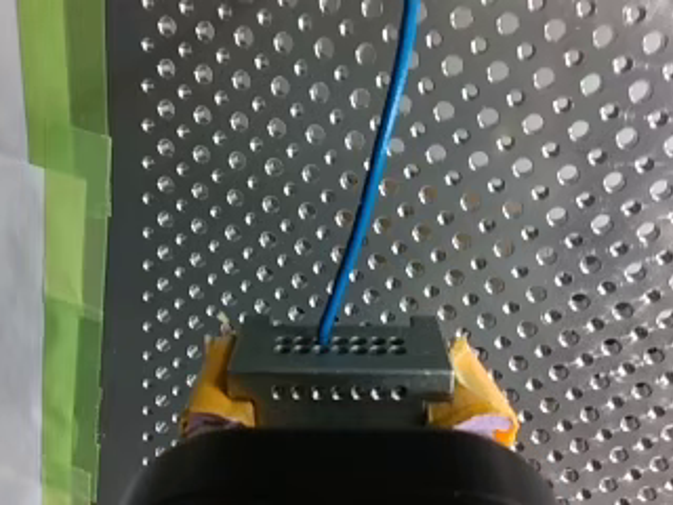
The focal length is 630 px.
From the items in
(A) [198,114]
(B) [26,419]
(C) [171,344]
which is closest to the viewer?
(A) [198,114]

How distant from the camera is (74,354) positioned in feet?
1.302

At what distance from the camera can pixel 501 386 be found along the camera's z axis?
0.334m

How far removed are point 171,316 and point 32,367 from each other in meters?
0.116

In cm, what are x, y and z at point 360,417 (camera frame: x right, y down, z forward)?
(0.5, 3.1, 11.9)

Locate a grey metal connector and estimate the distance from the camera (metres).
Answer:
(341, 358), 0.119 metres

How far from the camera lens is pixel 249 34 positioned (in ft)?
1.001

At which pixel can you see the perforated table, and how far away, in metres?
(564, 261), 0.305 metres

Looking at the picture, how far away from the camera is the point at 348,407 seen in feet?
0.387

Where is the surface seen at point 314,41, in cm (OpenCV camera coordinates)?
(-1.0, -9.9, 29.9)

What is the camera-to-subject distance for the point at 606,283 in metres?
0.305

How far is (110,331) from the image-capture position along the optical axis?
1.260ft

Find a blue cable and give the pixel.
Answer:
(366, 190)

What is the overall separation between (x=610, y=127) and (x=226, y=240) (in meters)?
0.197

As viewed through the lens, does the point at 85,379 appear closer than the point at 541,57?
No

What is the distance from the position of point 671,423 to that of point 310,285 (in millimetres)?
196

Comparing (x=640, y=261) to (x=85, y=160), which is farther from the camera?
(x=85, y=160)

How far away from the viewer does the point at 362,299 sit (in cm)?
33.6

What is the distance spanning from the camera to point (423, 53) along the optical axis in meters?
0.289
